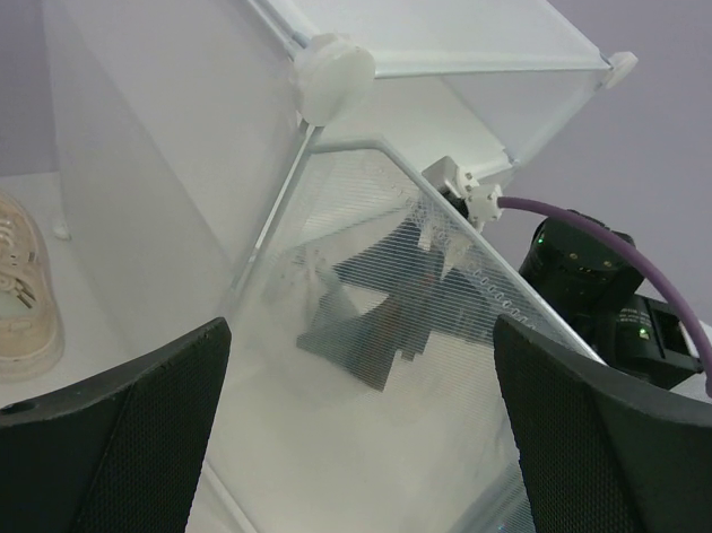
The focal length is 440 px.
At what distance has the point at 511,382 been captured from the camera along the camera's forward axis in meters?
0.128

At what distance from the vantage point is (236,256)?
265 millimetres

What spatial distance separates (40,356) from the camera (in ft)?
1.548

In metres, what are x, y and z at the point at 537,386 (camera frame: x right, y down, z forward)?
(0.045, 0.030, 0.108)

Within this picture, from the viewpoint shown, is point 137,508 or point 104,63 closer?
point 137,508

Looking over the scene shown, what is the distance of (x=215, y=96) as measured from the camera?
233 millimetres

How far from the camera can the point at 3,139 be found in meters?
0.531

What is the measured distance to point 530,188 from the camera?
0.846 m

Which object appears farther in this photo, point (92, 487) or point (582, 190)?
point (582, 190)

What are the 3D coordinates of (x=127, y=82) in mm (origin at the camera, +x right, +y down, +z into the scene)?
(-159, -127, 306)

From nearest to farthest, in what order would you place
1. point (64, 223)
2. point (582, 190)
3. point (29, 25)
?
point (29, 25) < point (64, 223) < point (582, 190)

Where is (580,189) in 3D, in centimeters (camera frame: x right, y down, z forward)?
(40.2, -13.9, 78.1)

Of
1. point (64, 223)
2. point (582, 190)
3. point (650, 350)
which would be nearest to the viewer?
point (650, 350)

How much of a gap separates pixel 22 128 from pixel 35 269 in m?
0.179

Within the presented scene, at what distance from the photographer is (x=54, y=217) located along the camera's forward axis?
59.1 centimetres

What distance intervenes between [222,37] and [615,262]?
0.266 metres

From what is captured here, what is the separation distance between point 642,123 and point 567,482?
2.529 ft

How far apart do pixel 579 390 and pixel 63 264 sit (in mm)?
639

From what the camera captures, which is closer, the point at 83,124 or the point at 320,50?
the point at 320,50

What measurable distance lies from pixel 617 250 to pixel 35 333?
1.787ft

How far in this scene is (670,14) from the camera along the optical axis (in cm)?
62.4

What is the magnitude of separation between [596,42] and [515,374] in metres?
0.779

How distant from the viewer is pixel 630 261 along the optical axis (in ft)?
0.919
